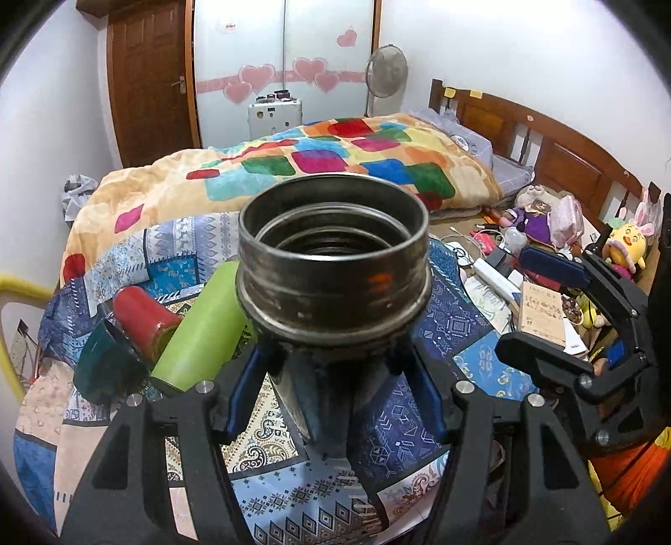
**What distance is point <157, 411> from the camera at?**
approx. 2.3 inches

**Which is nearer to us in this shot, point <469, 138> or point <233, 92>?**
point <469, 138>

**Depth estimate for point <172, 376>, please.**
approx. 6.5 inches

